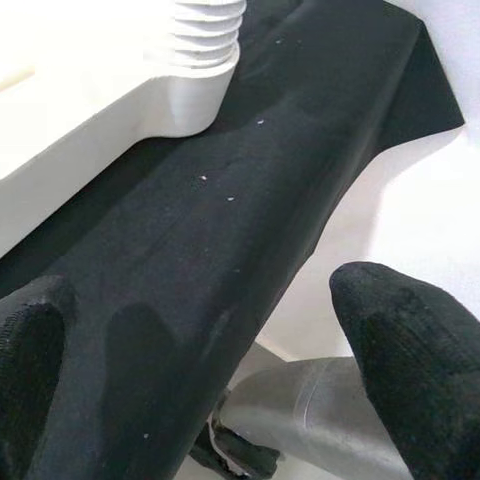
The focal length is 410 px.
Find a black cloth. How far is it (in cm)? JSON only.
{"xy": [180, 247], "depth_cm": 17.1}
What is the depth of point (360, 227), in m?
0.53
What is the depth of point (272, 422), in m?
0.45
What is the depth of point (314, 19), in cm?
29.2
